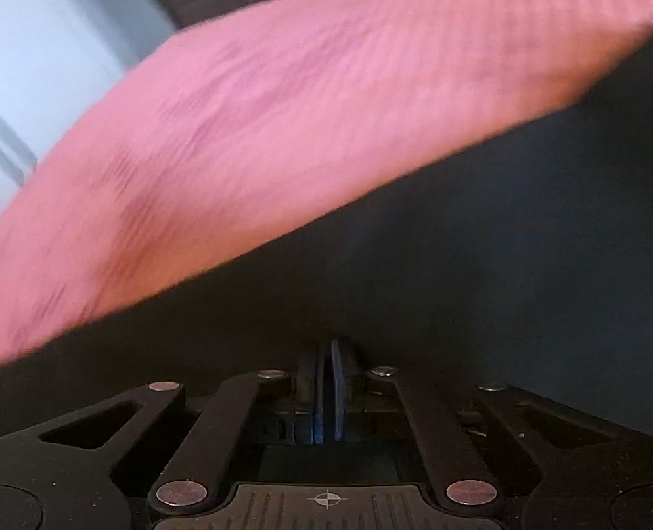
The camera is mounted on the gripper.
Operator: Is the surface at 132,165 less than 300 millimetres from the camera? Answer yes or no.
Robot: No.
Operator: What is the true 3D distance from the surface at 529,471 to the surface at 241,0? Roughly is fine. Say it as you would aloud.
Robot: Two thousand seven hundred seventy-four millimetres.
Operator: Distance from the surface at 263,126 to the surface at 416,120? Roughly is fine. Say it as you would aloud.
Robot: One hundred twenty millimetres.
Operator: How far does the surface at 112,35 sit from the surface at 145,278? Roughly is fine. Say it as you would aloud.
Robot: One thousand three hundred fifty millimetres.
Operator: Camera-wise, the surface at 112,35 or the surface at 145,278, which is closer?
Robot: The surface at 145,278.
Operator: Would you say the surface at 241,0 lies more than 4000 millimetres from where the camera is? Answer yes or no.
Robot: No.
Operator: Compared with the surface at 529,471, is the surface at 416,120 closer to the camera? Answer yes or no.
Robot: No.
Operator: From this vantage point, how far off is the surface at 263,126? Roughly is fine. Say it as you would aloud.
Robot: Three hundred sixteen millimetres.
